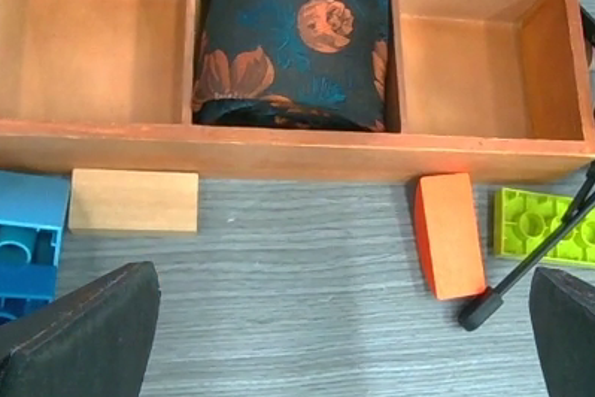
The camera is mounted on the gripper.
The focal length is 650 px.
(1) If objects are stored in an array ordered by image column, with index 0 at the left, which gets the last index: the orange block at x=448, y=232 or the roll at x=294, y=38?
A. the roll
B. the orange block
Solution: B
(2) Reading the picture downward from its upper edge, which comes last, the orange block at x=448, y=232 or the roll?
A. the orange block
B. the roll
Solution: A
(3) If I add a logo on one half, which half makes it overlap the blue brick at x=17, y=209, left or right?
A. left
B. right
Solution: A
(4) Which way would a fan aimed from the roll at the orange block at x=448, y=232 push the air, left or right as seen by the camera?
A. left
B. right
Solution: B
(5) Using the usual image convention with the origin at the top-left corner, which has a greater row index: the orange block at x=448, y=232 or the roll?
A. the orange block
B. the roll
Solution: A
